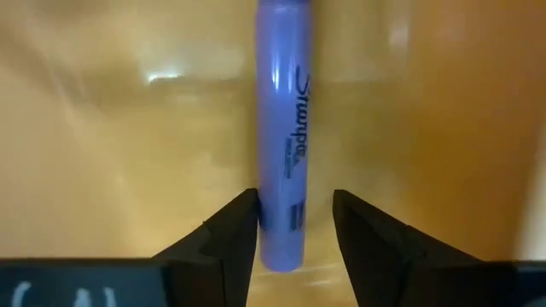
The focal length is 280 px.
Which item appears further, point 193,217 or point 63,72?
point 193,217

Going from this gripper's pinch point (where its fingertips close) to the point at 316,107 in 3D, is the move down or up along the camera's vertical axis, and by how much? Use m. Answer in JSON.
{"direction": "up", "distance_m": 0.037}

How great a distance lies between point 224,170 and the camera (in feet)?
0.368

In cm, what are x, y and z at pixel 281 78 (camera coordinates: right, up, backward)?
(0.2, 2.3, -8.2)

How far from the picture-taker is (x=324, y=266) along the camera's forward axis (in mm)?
134

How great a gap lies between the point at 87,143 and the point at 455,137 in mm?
140

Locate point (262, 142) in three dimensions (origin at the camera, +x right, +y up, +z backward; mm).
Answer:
(-4, 5, -90)

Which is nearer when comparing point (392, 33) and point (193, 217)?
point (392, 33)

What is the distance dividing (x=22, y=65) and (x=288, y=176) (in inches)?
3.56

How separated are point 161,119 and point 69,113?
3.0cm

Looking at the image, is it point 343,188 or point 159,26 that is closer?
point 159,26

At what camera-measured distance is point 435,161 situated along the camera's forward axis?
11.2 centimetres

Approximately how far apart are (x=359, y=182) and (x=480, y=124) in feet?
0.167

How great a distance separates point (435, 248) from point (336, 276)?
3.33 inches

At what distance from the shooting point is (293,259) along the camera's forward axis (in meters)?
0.100

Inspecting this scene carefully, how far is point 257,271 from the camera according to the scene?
0.134m

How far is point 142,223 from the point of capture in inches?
4.64

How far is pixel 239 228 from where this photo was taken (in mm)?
72

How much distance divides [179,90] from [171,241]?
0.068m

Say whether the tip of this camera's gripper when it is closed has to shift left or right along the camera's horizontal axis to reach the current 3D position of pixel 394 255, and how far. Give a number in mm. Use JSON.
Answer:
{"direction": "right", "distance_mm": 18}

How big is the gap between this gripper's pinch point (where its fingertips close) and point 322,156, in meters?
0.021

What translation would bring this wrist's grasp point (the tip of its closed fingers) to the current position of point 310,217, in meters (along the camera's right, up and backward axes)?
(0.006, -0.008, -0.012)

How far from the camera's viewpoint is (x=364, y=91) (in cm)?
10.0

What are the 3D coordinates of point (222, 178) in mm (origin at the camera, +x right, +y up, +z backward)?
(-22, -9, -113)

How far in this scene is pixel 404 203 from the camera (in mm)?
120
